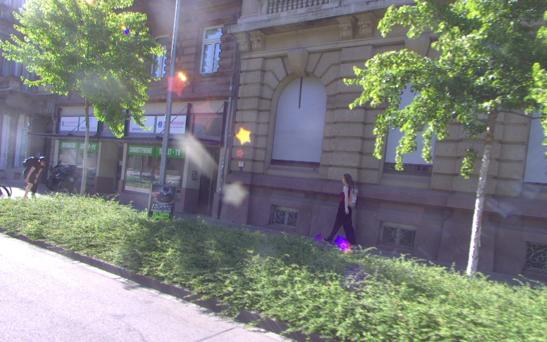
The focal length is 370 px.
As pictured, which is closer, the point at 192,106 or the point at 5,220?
the point at 5,220

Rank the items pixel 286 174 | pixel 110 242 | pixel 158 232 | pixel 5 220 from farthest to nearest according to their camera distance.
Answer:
1. pixel 286 174
2. pixel 5 220
3. pixel 158 232
4. pixel 110 242

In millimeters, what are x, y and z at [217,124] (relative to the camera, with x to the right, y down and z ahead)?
(-2361, -1880, 15780)

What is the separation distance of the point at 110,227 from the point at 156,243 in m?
1.49

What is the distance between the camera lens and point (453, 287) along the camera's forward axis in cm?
472

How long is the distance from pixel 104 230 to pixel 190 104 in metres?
8.37

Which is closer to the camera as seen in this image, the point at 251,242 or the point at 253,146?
the point at 251,242

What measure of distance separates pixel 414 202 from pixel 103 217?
7508 mm

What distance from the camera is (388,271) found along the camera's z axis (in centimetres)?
511

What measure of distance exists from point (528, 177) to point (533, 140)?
836 millimetres

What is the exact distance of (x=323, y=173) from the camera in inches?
442

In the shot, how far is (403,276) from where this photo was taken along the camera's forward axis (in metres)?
5.12

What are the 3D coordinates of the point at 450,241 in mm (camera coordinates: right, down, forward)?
(4314, 1653, 8906)

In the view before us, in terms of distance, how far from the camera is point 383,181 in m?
10.3

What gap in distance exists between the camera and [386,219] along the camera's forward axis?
9979 mm

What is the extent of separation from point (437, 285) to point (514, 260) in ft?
15.6

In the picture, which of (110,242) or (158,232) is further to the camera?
(158,232)

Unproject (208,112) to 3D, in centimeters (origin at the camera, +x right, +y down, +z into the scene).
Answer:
(-241, -210, 1404)

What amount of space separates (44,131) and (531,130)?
23.5 m

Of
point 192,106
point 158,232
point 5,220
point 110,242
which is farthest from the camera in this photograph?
point 192,106

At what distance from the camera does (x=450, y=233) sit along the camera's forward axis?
29.3 feet

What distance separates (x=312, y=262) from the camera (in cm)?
543

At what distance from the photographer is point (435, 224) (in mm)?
9274
